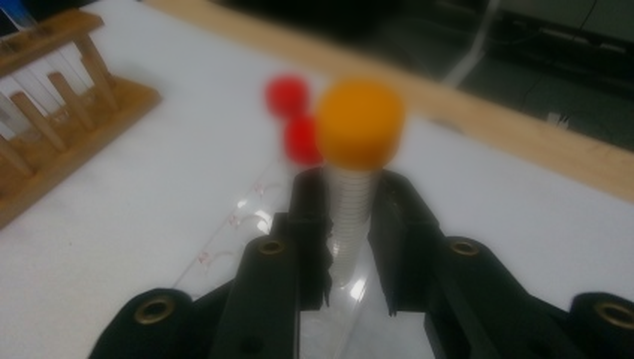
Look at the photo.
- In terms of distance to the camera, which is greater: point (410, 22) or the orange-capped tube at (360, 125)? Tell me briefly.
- Point (410, 22), it's more distant.
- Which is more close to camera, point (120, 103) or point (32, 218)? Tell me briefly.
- Point (32, 218), I think.
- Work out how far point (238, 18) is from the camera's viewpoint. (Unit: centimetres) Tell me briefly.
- Roughly 51.5 centimetres from the viewpoint.
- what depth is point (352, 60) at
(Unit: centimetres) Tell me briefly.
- 43.7 centimetres.
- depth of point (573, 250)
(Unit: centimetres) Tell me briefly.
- The depth is 23.6 centimetres.
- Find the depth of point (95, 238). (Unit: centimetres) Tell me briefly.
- 24.3 centimetres, roughly.
